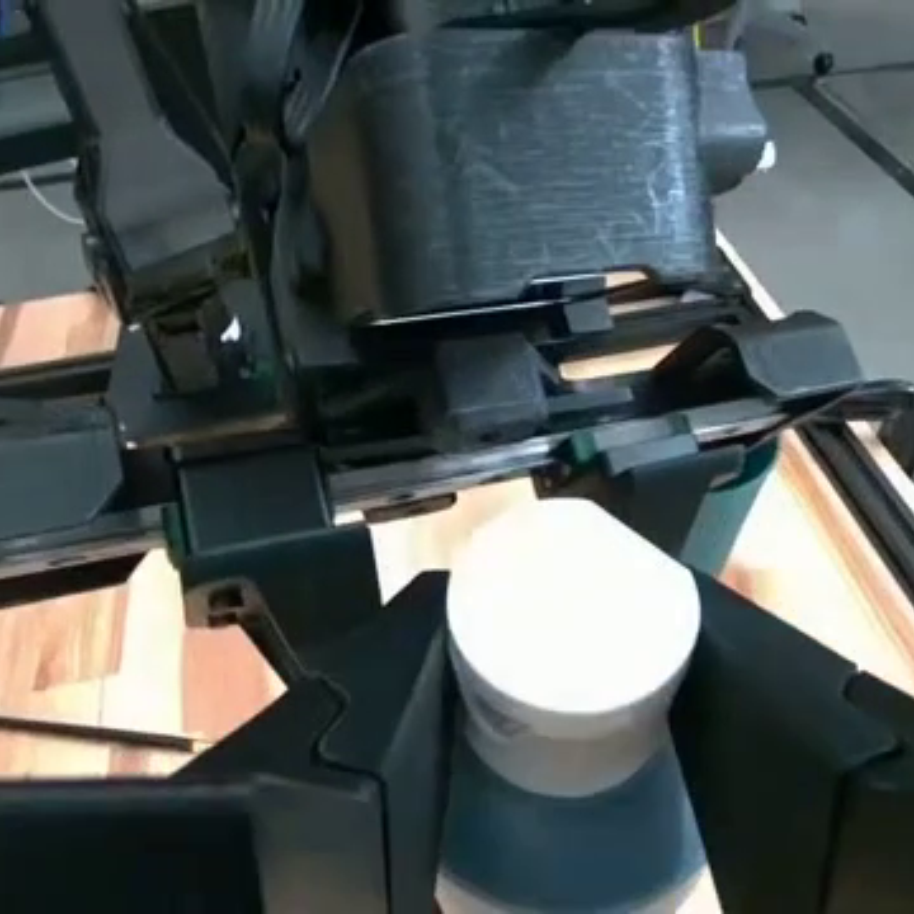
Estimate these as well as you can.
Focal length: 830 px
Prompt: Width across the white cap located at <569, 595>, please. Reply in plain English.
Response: From the image, the width of the white cap located at <569, 595> is estimated at 2.4 cm.

